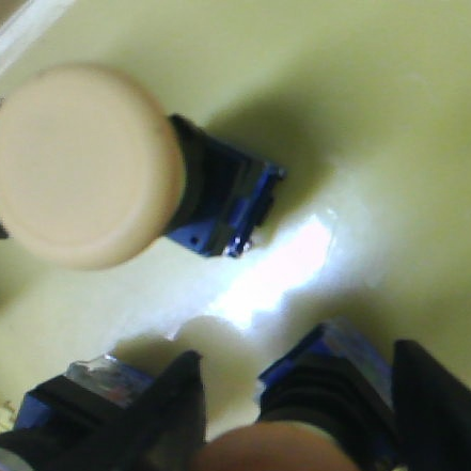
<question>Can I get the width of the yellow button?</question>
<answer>My estimate is 1.4 inches.</answer>
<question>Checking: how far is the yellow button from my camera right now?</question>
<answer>It's 3.6 inches away.</answer>
